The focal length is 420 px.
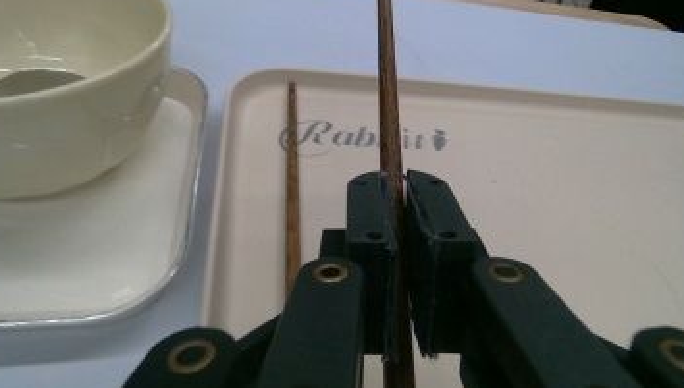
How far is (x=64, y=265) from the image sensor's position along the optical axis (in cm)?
15.8

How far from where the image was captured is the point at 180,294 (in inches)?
6.27

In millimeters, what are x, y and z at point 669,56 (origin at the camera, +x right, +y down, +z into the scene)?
(343, -143, 423)

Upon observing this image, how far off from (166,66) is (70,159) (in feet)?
0.171

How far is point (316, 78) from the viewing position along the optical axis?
26.0 cm

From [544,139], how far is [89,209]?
26.1 cm

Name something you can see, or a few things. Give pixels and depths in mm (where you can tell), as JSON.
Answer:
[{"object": "small white plate", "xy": [87, 271], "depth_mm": 158}, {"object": "beige rabbit tray", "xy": [567, 203], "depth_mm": 232}, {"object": "cream bowl", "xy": [49, 87]}, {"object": "dark wooden chopstick", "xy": [386, 68]}]

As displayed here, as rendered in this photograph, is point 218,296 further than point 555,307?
Yes

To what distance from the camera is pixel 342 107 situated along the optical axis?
255 mm

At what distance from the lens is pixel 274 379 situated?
51 mm

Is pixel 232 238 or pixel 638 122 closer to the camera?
pixel 232 238

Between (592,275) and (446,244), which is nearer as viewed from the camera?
(446,244)

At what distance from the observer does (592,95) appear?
305 millimetres

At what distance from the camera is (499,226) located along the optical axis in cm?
21.0

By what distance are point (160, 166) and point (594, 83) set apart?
0.346 metres

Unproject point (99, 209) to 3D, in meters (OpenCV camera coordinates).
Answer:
(-0.102, 0.006, 0.177)

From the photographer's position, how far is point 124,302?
153 millimetres

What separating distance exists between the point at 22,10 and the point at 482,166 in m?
0.245
